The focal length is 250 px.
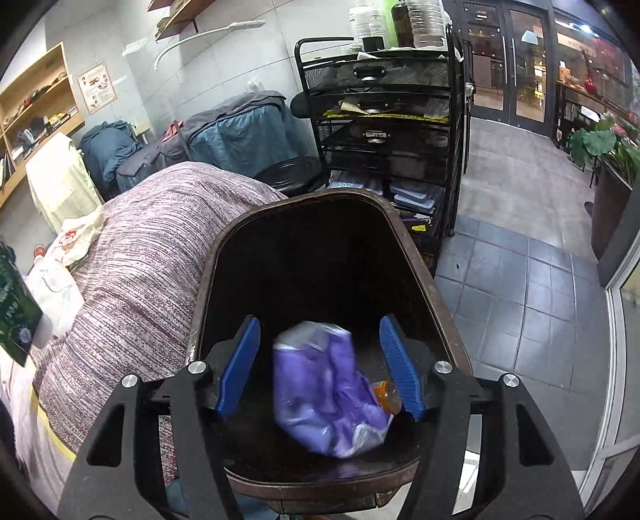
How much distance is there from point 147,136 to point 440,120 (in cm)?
303.8

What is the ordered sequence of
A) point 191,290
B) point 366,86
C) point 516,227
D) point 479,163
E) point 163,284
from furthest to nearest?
point 479,163 > point 516,227 > point 366,86 > point 191,290 > point 163,284

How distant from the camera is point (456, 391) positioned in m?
0.060

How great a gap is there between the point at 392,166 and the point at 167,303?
52.9 cm

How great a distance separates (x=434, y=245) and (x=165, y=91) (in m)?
2.484

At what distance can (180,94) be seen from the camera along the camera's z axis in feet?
4.770

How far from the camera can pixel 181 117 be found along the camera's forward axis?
167.4 centimetres

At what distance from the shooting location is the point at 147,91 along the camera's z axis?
5.472ft

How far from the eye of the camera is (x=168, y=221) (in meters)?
0.240

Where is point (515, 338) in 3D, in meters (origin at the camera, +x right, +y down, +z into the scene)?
(0.717, 0.294, 0.663)

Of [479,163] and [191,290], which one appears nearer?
[191,290]

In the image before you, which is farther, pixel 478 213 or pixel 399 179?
pixel 478 213

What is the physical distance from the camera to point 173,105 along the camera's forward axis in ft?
5.300

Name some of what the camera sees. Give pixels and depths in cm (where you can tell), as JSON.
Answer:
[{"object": "bin", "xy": [224, 248], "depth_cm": 27.0}, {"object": "purple wrapper", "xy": [324, 392]}, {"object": "orange bottle", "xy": [386, 394]}, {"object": "cart", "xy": [384, 120], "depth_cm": 45.2}, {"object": "carton", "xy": [16, 304]}]

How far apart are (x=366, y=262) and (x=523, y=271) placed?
100.4cm

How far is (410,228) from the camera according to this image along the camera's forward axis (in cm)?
52.7

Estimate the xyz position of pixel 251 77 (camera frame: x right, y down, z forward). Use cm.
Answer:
(-38.4, -99.5, 104.9)

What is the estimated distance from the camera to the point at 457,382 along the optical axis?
0.063 metres
